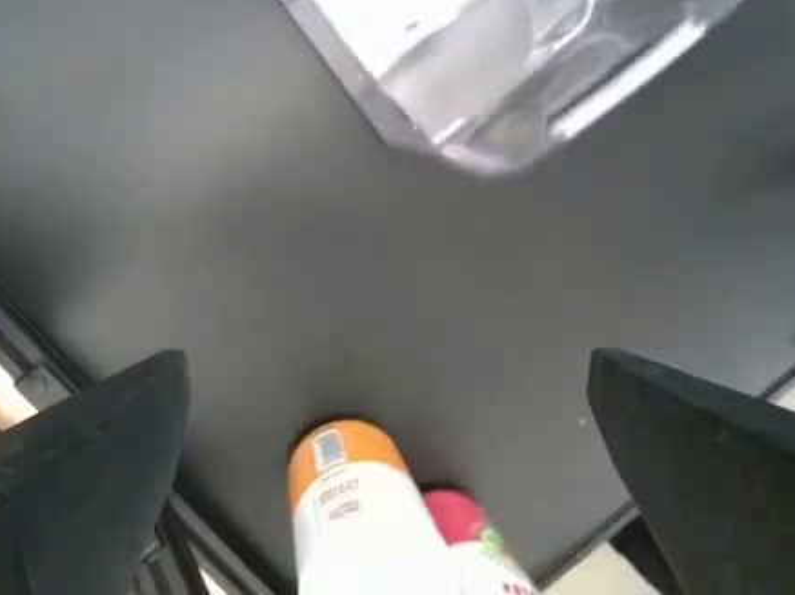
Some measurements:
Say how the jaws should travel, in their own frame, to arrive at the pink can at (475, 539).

Estimate: 6.4 cm right, 18.2 cm down and 14.7 cm forward.

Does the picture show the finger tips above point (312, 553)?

Yes.

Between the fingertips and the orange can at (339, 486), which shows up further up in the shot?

In the shot, the fingertips appear further up.

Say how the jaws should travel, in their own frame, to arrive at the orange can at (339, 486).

Estimate: 0.8 cm left, 13.3 cm down and 12.9 cm forward.

